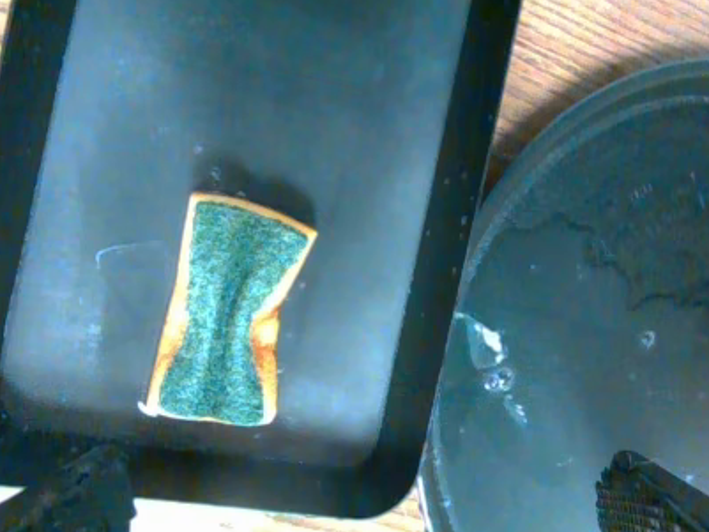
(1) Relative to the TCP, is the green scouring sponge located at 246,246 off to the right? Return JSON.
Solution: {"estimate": false}
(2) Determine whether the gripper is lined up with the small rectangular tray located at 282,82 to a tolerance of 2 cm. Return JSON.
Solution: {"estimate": false}
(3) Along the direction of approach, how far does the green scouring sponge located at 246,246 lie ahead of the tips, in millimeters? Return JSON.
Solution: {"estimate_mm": 147}
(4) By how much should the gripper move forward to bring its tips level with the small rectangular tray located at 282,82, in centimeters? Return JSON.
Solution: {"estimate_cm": 20.3}
